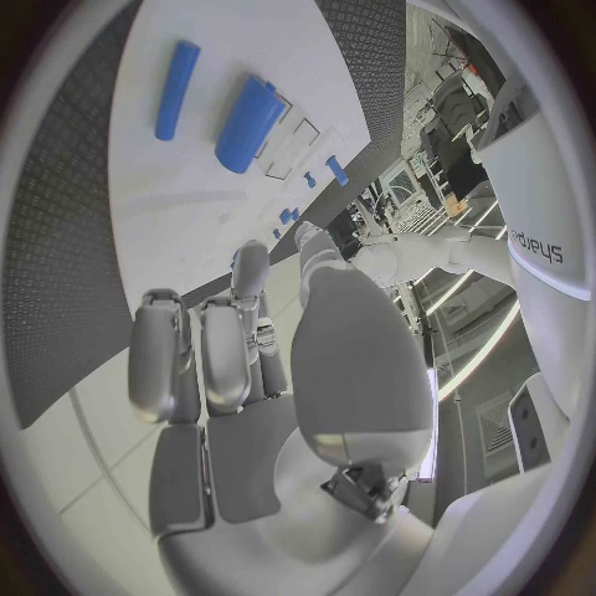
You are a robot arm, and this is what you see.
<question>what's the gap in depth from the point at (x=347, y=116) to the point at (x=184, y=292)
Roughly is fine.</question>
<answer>5 in</answer>
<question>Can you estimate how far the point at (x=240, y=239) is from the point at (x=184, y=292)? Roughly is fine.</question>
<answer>6 in</answer>
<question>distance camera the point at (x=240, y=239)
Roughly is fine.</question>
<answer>12 in</answer>
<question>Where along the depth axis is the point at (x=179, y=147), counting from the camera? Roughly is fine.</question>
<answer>4 in</answer>
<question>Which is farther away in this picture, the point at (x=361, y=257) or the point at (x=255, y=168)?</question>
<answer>the point at (x=361, y=257)</answer>
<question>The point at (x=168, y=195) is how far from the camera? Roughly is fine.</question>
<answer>5 in</answer>
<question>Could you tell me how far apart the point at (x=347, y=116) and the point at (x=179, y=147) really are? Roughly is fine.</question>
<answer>8 in</answer>
